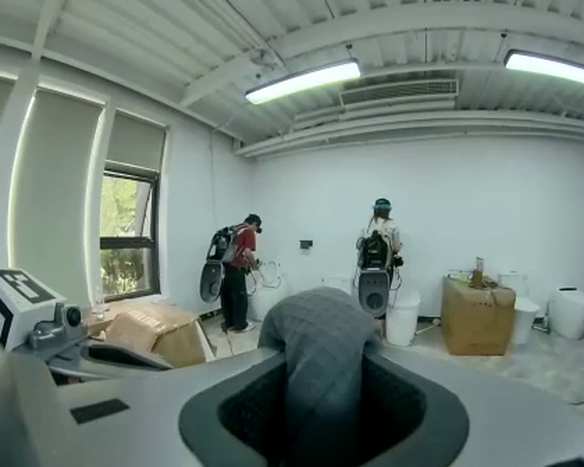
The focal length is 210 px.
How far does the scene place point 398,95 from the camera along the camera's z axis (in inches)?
71.45

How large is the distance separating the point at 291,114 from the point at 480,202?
277.7cm

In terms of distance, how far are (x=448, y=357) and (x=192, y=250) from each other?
3167 millimetres

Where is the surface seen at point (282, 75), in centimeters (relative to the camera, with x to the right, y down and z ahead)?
(-15.3, -170.9, 201.7)

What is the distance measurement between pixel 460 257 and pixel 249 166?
11.501 ft

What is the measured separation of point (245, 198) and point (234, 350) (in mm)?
2374

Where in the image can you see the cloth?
[323,364]

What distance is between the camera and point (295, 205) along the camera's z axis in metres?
3.217

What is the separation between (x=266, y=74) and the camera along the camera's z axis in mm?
2004

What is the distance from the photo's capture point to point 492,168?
1822mm

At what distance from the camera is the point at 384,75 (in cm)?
178.9

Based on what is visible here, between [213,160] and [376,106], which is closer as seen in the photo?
[376,106]

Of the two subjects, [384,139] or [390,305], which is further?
[384,139]

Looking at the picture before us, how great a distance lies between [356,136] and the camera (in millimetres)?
2679

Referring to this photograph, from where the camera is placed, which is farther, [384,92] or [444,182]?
[444,182]

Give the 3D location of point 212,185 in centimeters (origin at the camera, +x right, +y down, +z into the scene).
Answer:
(-116.6, -69.2, 301.3)

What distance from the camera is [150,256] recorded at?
8.226 ft

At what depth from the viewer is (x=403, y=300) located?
72.39 inches
